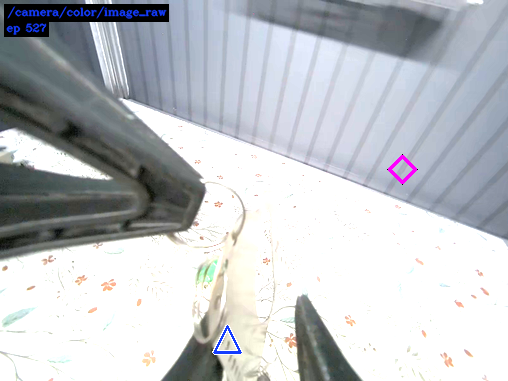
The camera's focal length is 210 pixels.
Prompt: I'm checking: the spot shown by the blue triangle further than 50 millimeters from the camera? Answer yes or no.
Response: yes

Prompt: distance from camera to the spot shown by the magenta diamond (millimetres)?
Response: 516 millimeters

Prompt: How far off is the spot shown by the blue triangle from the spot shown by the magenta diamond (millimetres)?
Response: 591 millimeters

